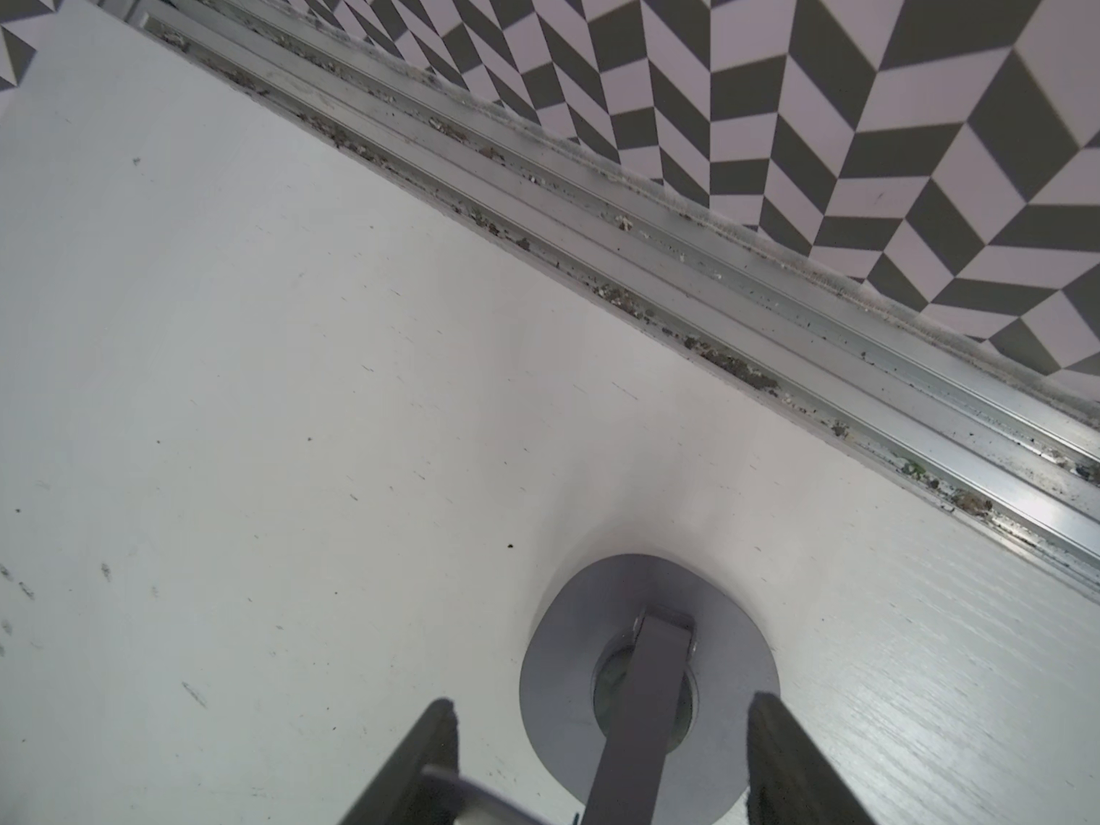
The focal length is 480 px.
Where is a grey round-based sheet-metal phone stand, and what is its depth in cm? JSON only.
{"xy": [645, 653], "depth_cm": 14.0}
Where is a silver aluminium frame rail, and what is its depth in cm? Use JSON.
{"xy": [1088, 498], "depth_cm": 18.0}
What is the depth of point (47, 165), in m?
0.272
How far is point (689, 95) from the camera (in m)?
0.173
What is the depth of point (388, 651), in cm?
19.1
